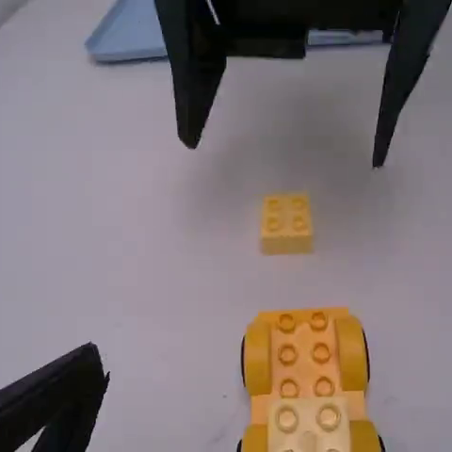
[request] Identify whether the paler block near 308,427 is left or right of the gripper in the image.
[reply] Right, judging by the image.
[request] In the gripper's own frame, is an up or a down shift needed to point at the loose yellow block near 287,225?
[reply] Move down.
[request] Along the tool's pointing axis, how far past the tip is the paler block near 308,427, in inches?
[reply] 1 in or so.
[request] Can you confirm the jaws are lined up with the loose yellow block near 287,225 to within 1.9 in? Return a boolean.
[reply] true
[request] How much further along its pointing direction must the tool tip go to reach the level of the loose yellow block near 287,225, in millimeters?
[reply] The loose yellow block near 287,225: 136 mm.
